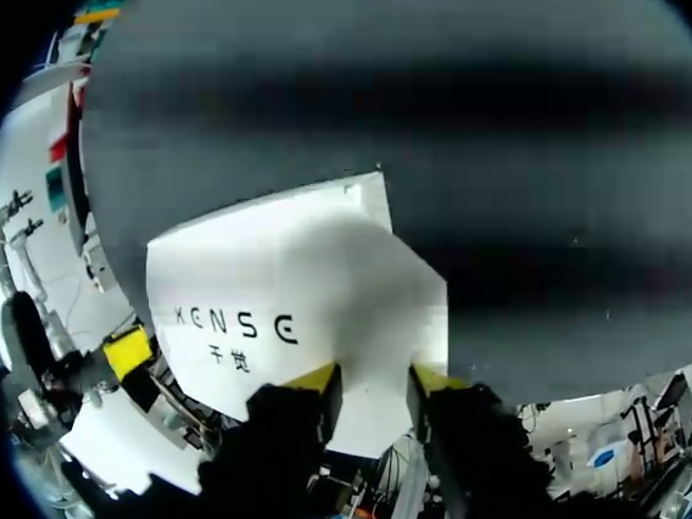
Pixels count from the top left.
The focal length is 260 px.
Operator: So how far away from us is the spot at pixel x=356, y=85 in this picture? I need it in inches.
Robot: 4.2 in
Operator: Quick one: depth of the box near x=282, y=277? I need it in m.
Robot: 0.124 m
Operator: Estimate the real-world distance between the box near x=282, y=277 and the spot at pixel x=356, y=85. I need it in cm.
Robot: 10.3 cm
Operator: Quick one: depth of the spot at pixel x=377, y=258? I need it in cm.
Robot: 10.6 cm
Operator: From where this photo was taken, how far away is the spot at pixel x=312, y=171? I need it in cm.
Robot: 13.7 cm
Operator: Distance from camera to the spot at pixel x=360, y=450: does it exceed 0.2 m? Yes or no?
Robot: No
